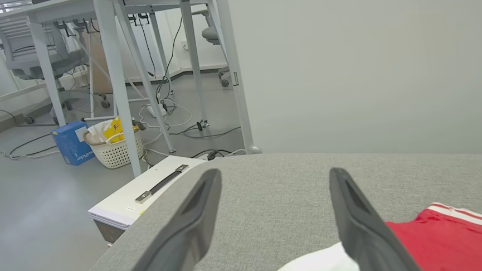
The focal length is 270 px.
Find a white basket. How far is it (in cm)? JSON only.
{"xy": [110, 151], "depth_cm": 132.5}
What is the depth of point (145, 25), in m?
2.43
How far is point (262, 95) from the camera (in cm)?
69.8
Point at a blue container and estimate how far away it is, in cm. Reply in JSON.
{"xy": [67, 136], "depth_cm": 142.3}
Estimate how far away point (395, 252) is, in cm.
6.8
